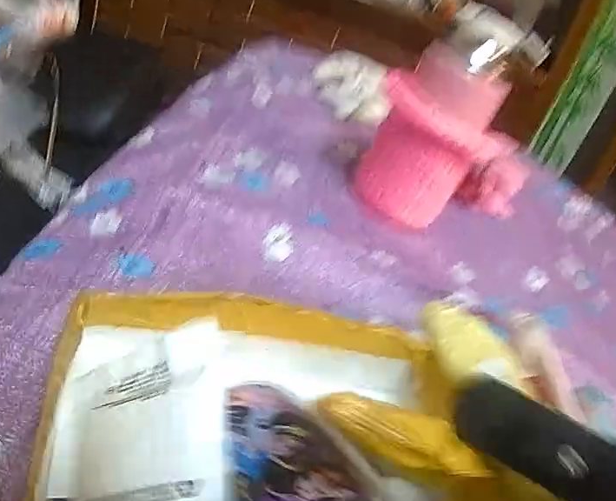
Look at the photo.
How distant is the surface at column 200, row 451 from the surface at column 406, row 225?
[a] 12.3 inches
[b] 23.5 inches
a
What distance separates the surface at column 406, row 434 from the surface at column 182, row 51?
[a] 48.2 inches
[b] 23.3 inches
a
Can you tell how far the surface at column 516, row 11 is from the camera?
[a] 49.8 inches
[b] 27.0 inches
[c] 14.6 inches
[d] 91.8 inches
a
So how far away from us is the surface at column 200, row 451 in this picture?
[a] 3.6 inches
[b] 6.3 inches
b
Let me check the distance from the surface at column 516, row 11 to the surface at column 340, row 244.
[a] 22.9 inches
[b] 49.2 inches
b
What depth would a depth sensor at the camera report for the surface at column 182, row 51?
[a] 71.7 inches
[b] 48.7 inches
b
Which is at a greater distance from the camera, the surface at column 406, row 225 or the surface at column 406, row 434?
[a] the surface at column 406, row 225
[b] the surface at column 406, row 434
a
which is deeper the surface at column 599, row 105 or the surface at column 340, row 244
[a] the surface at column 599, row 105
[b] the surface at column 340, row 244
a
